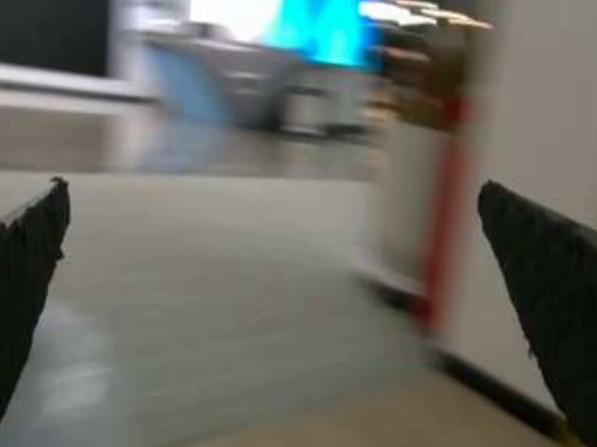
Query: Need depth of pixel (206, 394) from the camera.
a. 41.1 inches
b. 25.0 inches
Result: a
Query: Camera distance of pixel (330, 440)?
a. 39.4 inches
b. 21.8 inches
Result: a
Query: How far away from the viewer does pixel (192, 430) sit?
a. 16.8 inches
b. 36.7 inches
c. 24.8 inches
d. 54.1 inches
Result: b
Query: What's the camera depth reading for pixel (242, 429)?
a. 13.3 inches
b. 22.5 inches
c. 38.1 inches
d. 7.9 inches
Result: c
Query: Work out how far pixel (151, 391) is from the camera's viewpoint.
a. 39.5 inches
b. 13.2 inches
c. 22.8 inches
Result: a
